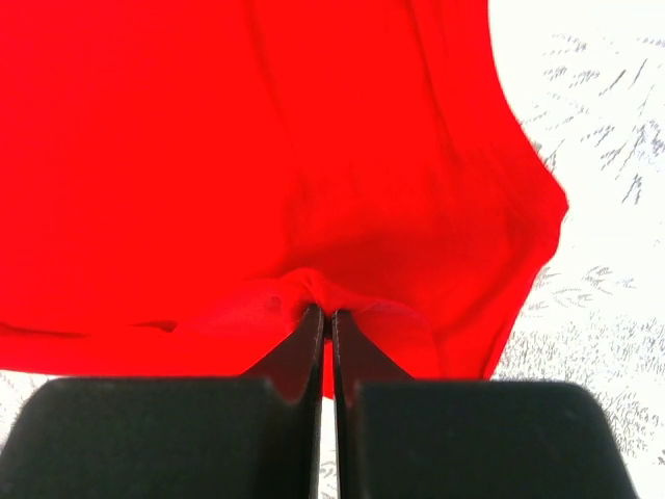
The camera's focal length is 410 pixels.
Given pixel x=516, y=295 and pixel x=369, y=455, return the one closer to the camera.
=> Pixel x=369, y=455.
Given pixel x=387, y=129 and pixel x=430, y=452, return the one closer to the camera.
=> Pixel x=430, y=452.
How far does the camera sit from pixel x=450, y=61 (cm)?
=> 22.5 cm.
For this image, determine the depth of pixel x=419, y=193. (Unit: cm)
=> 25.1 cm.
